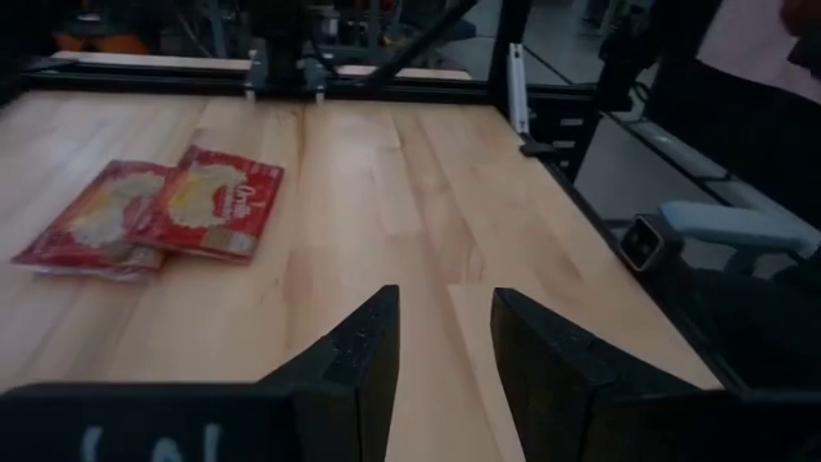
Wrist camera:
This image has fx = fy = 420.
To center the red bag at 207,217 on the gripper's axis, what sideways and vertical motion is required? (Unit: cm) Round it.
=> 20 centimeters to the left, 6 centimeters down
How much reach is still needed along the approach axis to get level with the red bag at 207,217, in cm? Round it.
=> 27 centimeters
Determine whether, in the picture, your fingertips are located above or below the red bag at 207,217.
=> below
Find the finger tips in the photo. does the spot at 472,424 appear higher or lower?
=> lower
